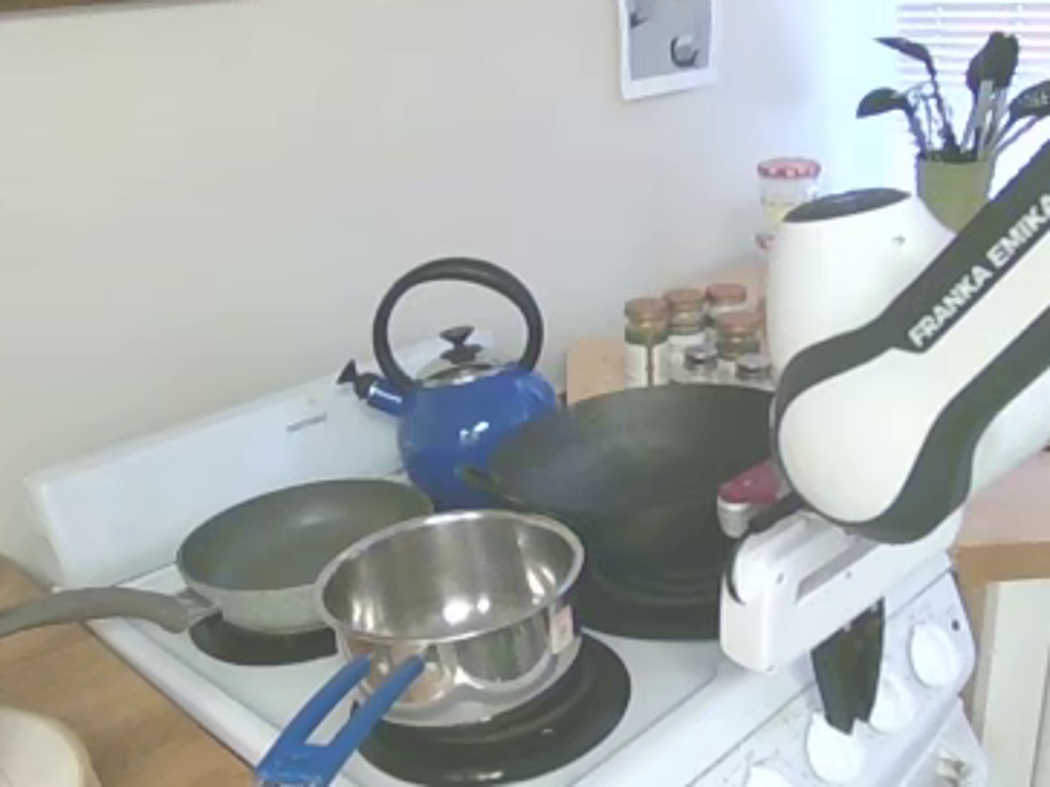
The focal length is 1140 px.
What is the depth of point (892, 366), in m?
0.476
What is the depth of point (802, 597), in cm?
64.8
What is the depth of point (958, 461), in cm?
47.7
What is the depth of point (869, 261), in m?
0.580
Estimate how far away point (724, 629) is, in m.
0.658
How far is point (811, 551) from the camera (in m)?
0.640
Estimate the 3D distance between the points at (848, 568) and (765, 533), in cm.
7.1
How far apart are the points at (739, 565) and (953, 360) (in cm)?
20.7
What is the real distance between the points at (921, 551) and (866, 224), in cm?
24.1
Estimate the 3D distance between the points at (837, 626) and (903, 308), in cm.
28.4
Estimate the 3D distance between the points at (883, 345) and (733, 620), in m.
0.229
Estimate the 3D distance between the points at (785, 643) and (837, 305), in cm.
19.6
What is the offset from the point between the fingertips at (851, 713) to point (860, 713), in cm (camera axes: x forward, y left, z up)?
-1.4, -0.2, 0.4
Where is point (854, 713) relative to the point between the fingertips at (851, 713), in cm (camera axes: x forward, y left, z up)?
-1.7, 0.3, 0.4
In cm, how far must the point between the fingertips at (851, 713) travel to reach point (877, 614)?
7.8
